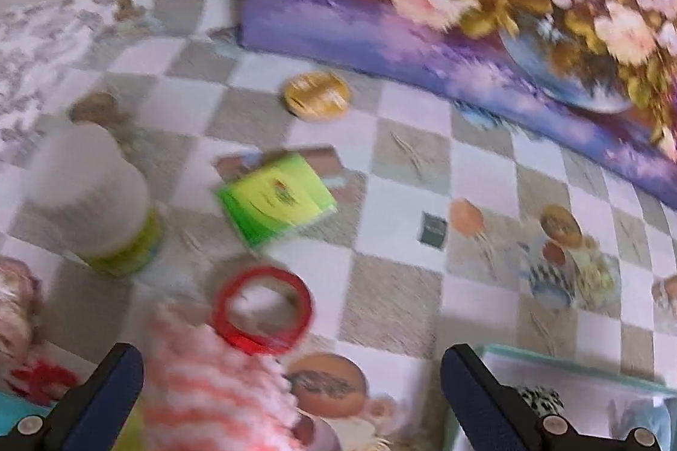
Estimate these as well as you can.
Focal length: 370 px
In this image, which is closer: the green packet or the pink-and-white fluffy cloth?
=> the pink-and-white fluffy cloth
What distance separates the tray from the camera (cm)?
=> 19 cm
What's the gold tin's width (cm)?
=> 6 cm
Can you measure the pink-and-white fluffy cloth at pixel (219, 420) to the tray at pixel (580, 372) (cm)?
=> 24 cm
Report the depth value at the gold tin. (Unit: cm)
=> 27 cm
